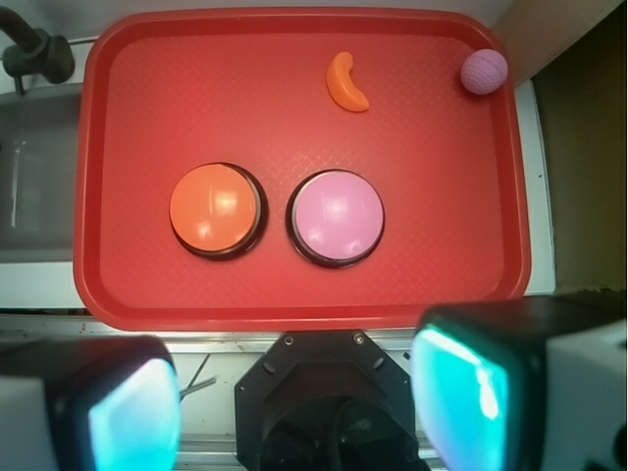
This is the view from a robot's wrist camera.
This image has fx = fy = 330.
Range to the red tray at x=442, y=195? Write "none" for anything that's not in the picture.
The depth is 29.5 centimeters.

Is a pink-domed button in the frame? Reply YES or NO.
YES

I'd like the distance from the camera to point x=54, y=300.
Somewhere near 31.3 centimeters.

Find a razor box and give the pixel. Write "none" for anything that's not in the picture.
none

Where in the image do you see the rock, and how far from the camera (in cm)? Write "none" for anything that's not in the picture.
none

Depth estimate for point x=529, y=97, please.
Looks like 29.9 centimeters.

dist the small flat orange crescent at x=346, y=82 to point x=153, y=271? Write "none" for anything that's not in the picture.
Around 24.8 centimeters.

